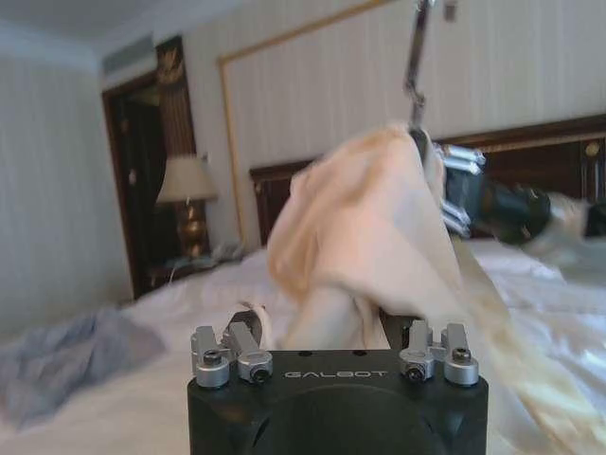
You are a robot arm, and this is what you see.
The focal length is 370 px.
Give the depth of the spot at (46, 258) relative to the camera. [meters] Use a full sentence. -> The distance from the camera to the spot at (46, 258) comes out to 3.04 m.
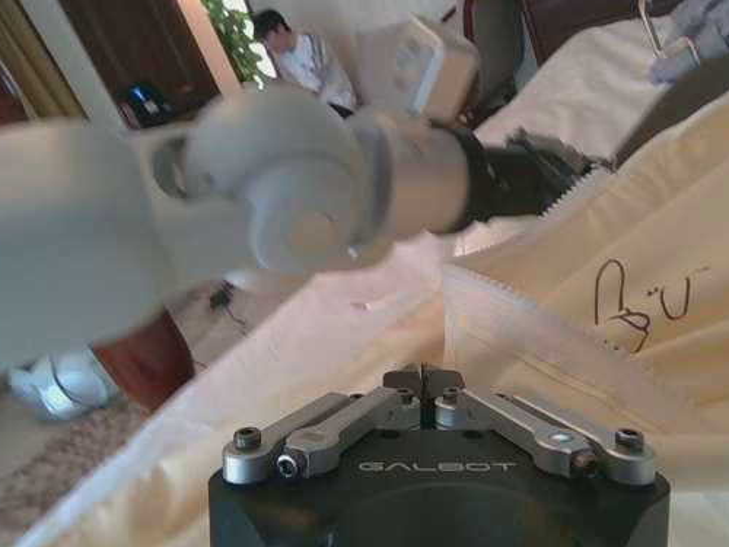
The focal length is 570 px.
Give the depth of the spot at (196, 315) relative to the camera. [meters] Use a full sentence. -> The distance from the camera to the spot at (196, 315) comes out to 2.62 m.
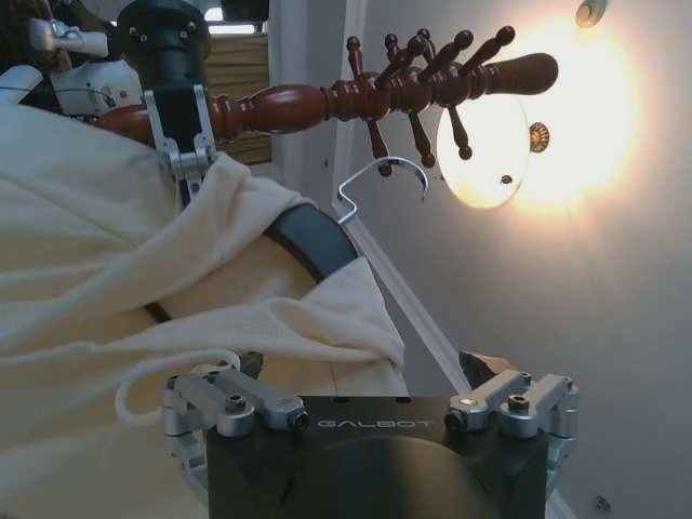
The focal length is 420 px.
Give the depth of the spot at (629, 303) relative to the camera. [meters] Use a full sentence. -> The distance from the camera to the spot at (629, 303) comes out to 1.74 m.
